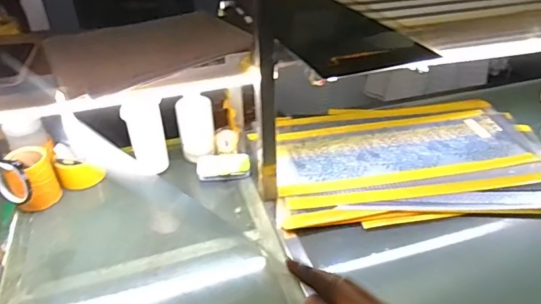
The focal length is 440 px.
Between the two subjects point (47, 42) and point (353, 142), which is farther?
point (353, 142)

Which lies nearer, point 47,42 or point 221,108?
point 47,42

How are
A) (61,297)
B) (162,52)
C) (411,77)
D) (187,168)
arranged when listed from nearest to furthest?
(61,297) < (162,52) < (187,168) < (411,77)

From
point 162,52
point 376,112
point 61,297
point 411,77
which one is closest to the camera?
point 61,297

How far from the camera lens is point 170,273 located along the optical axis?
0.735 metres

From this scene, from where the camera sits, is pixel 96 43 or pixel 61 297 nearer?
pixel 61 297

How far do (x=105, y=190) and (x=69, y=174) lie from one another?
80 millimetres

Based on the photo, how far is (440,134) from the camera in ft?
3.428

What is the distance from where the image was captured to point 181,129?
946mm

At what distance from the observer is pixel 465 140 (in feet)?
3.340

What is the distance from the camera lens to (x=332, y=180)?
90.8 cm

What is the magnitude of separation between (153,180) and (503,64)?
1.922 m

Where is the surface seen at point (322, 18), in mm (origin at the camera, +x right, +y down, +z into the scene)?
(249, -644, 2089)

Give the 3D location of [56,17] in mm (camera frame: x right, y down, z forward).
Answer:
(-755, -476, 1536)

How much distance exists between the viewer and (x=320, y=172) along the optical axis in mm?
929

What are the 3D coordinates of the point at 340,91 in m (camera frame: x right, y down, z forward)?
(0.340, -0.293, 2.107)

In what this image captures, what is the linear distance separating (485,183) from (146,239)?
678mm

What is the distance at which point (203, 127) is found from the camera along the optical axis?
0.956m

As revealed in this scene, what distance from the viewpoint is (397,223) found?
0.814 meters

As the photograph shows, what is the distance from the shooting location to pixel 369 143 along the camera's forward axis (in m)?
1.024

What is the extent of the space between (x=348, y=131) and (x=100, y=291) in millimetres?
655

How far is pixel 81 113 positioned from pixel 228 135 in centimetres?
30.5

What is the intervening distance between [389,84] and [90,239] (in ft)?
5.429
